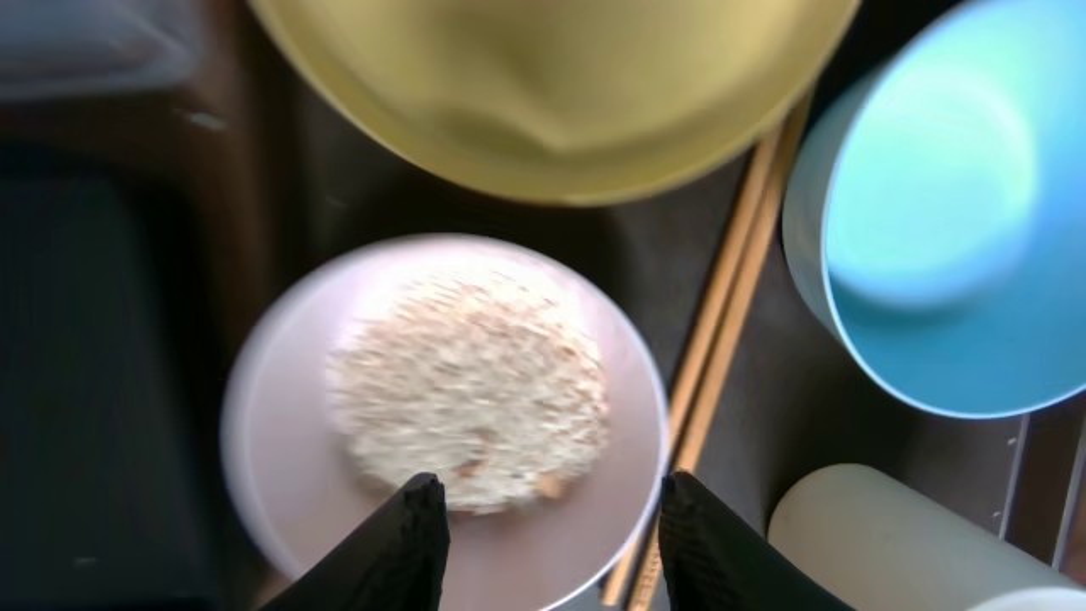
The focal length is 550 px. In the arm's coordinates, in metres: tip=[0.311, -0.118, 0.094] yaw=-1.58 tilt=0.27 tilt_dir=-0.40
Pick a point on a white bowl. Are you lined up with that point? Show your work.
White bowl: at (530, 557)
Going straight down, the gripper lands at: (515, 350)
Gap right in the image ≈ 0.004 m
Gap up in the image ≈ -0.070 m
Image right, in the arm's axes = (cos(yaw), sin(yaw)) = (cos(-1.58), sin(-1.58)) = (-0.009, -1.000)
Image up, in the arm's axes = (-sin(yaw), cos(yaw)) = (1.000, -0.009)
Move = gap right × image right + gap up × image up = 0.004 × (-0.009, -1.000) + (-0.070) × (1.000, -0.009) = (-0.070, -0.003) m
New position = tip + move = (0.311, -0.118) + (-0.070, -0.003) = (0.241, -0.121) m
Distance to move = √((-0.070)² + (-0.003)²) = 0.070 m
Lined up (within 0.02 m)? 0.070 ≥ 0.02, so no
